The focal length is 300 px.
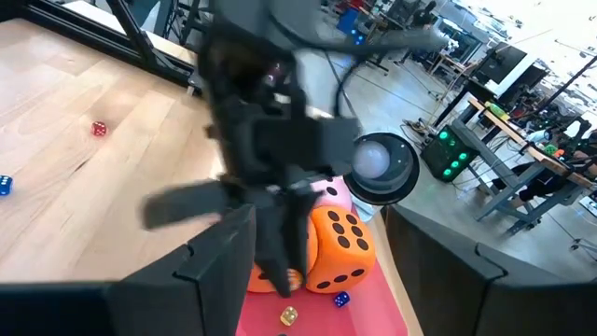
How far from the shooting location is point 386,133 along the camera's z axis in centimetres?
43.8

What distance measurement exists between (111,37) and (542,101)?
4079 mm

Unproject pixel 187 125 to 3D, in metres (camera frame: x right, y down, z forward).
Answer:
(-0.184, -0.071, 0.513)

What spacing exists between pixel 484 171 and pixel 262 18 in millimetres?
3864

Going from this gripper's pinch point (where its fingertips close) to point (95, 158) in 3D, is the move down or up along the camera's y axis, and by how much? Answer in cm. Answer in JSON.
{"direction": "up", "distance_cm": 3.0}

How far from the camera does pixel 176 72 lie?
588 millimetres

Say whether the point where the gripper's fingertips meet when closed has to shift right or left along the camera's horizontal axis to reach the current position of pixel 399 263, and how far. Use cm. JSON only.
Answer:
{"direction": "right", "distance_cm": 2.2}

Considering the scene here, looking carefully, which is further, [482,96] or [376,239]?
[482,96]

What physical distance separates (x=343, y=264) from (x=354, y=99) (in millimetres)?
3707

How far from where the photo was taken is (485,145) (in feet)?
10.47

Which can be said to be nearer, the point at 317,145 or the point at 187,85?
the point at 317,145

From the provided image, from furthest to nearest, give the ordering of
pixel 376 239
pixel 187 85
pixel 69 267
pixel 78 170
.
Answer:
pixel 187 85 → pixel 376 239 → pixel 78 170 → pixel 69 267

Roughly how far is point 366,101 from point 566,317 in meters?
4.19

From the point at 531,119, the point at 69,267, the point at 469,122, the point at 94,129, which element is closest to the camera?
the point at 69,267

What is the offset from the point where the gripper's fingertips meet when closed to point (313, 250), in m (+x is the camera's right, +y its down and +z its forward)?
(0.008, 0.071, 0.217)

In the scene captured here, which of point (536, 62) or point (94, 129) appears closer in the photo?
point (94, 129)

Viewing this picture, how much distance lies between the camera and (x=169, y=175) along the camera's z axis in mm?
406

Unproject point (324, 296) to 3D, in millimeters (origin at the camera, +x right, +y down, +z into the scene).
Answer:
(34, 159, 374)

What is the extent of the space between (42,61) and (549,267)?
391.6 cm

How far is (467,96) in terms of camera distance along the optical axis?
360.3cm

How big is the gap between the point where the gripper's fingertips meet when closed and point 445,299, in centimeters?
4.6

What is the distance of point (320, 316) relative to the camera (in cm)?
35.0

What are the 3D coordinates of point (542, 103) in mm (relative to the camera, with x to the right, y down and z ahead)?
(2660, -694, 3247)

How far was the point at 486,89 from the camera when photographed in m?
3.50

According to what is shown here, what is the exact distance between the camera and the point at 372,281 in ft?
1.43

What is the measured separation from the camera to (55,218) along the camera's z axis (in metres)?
0.29

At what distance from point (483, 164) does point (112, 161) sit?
12.680 ft
